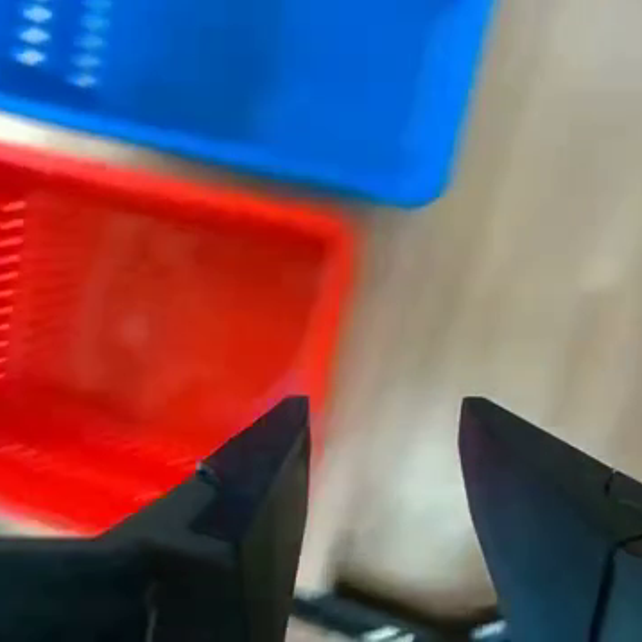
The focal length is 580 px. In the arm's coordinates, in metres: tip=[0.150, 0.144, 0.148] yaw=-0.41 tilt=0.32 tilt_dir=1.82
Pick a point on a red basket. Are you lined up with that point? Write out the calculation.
Red basket: at (106, 302)
Going straight down, the gripper lands at: (438, 331)
Offset right in the picture ≈ -0.152 m
Offset up in the picture ≈ 0.014 m
Picture right, in the arm's axes = (cos(yaw), sin(yaw)) = (cos(-0.41), sin(-0.41)) = (0.917, -0.399)
Picture up, in the arm's axes = (-sin(yaw), cos(yaw)) = (0.399, 0.917)
Move = offset right * picture right + offset up * picture up = -0.152 * (0.917, -0.399) + 0.014 * (0.399, 0.917) = (-0.134, 0.073) m
Target = tip + move = (0.150, 0.144) + (-0.134, 0.073) = (0.016, 0.217) m
Distance to move = sqrt((-0.134)^2 + 0.073^2) = 0.153 m
Lined up (within 0.02 m)? 0.153 >= 0.02, so no
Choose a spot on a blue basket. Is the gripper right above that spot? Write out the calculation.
Blue basket: at (305, 88)
Going straight down, the gripper lands at: (438, 331)
Offset right in the picture ≈ -0.051 m
Offset up in the picture ≈ 0.101 m
Picture right, in the arm's axes = (cos(yaw), sin(yaw)) = (cos(-0.41), sin(-0.41)) = (0.917, -0.399)
Picture up, in the arm's axes = (-sin(yaw), cos(yaw)) = (0.399, 0.917)
Move = offset right * picture right + offset up * picture up = -0.051 * (0.917, -0.399) + 0.101 * (0.399, 0.917) = (-0.006, 0.113) m
Target = tip + move = (0.150, 0.144) + (-0.006, 0.113) = (0.144, 0.257) m
Distance to move = sqrt((-0.006)^2 + 0.113^2) = 0.113 m
Lined up (within 0.02 m)? 0.113 >= 0.02, so no
